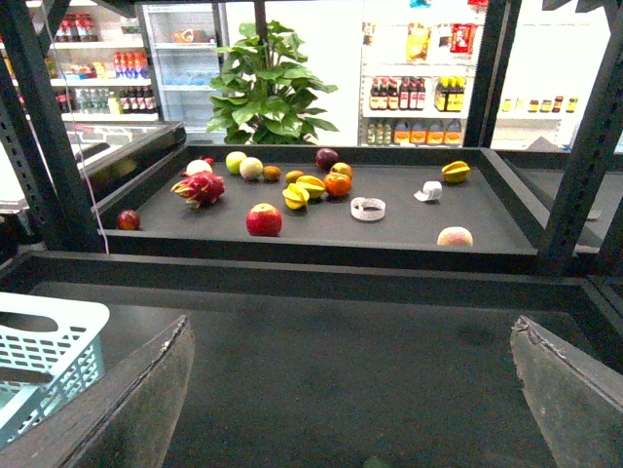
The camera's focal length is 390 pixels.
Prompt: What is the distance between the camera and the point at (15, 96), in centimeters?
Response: 72.7 cm.

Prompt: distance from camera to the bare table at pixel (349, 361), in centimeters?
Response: 64.9 cm.

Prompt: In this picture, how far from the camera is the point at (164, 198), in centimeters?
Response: 123.1 cm.

